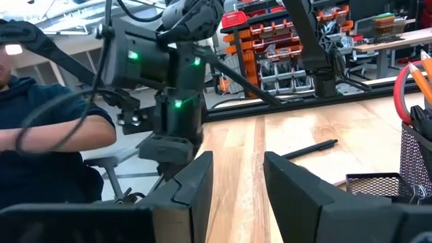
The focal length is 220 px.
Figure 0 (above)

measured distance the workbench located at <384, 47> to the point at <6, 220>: 2406 millimeters
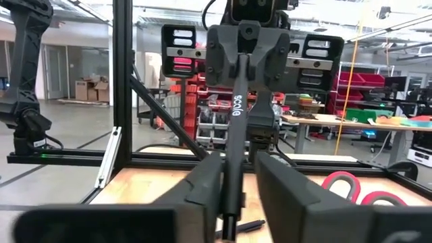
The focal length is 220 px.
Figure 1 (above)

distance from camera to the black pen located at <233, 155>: 101 millimeters
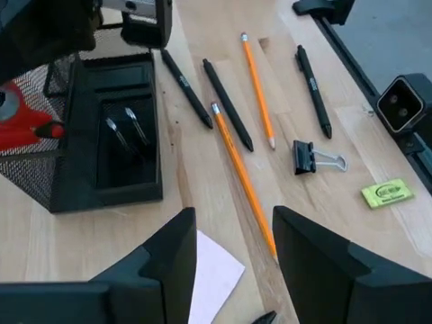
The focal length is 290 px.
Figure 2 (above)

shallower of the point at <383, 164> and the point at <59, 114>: the point at <59, 114>
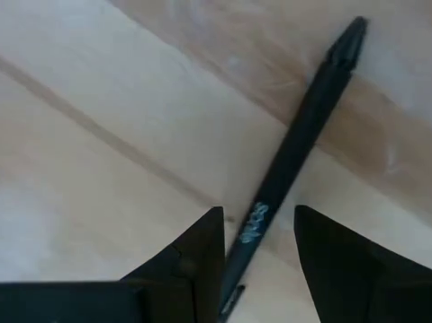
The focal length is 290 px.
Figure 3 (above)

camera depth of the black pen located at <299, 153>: 99 millimeters
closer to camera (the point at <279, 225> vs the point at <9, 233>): the point at <279, 225>
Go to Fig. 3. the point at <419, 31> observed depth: 81 millimeters
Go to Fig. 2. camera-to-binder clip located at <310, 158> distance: 286 millimeters
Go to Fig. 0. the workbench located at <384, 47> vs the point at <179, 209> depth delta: 1777 millimeters
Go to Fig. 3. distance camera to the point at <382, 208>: 103 millimeters
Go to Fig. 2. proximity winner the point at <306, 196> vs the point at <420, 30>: the point at <306, 196>
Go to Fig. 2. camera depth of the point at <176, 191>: 276 millimeters
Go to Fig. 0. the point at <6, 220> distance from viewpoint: 34 millimeters
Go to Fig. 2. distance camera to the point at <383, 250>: 251 millimeters
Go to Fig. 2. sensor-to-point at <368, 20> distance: 1812 millimeters
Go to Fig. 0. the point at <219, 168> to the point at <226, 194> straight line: 77 millimeters
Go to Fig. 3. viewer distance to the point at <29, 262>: 164 millimeters
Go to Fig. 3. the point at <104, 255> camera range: 148 millimeters
